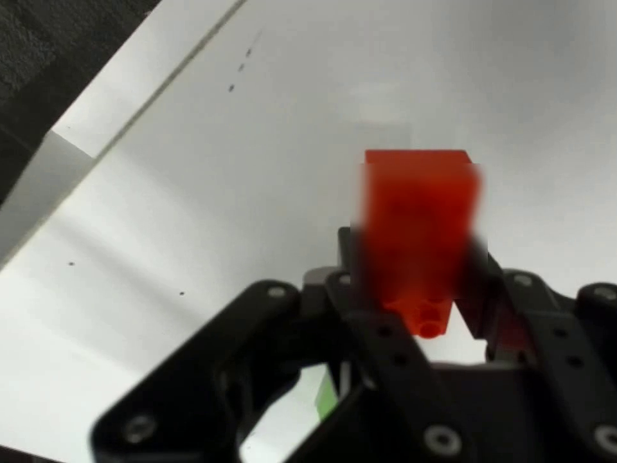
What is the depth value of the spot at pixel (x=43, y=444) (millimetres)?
237
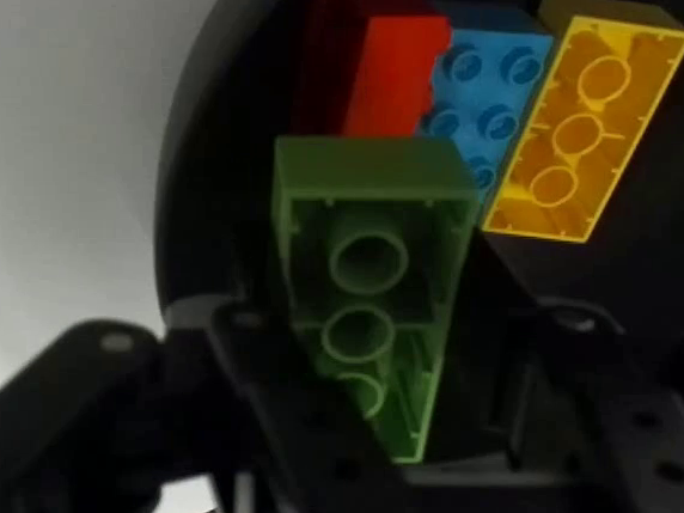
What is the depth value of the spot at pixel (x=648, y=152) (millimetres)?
252
